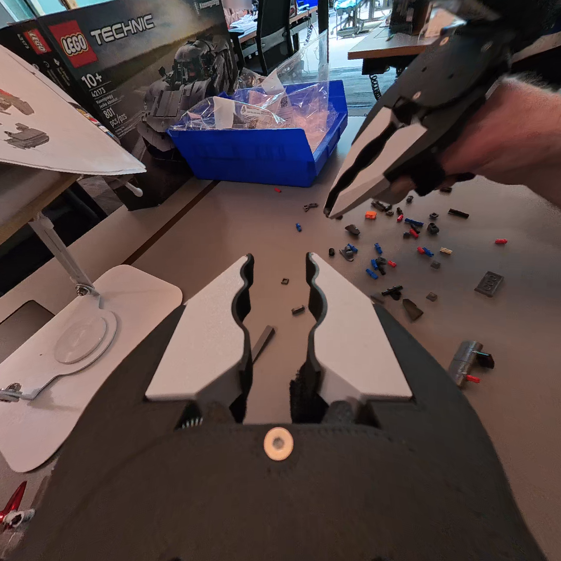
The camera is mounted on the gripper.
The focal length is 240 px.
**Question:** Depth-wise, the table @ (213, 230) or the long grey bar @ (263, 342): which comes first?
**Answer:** Looks like the long grey bar.

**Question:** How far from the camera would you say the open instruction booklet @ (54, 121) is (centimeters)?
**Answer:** The camera is 25 centimeters from the open instruction booklet @ (54, 121).

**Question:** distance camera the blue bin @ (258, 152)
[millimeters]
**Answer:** Somewhere near 402 millimeters.

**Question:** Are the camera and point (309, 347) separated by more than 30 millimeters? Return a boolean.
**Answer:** True

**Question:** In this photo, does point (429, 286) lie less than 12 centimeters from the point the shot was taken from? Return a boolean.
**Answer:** False

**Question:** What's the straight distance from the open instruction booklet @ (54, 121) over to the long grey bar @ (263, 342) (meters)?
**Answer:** About 0.32 meters, straight-line.

